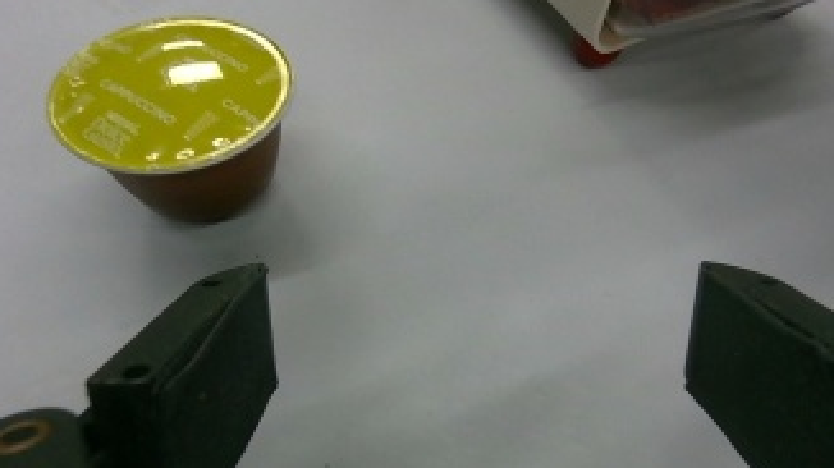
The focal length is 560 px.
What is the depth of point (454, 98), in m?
0.187
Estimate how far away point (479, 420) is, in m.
0.126
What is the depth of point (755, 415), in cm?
7.7
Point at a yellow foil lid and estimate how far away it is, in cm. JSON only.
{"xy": [172, 93], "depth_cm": 12.4}
